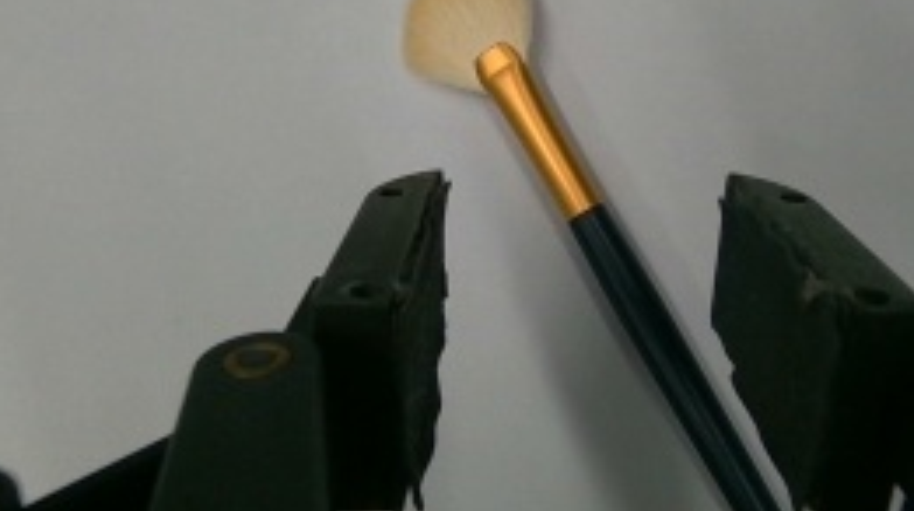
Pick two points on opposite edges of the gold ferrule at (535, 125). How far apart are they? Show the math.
Real span ≈ 3.5 cm
Endpoints: (488, 49), (588, 209)
Span in pixels = sqrt((588 - 488)^2 + (209 - 49)^2) = 189 px
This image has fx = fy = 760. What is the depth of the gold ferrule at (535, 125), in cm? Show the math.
Distance from the camera = focal length * real span / span in pixels = 760 * 3.5 / 189 = 14.1 cm
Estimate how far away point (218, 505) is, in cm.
5.2
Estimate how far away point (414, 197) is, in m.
0.095
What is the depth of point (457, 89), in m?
0.148
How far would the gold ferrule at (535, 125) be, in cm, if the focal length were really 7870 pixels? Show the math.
Distance from the camera = focal length * real span / span in pixels = 7870 * 3.5 / 189 = 145.7 cm
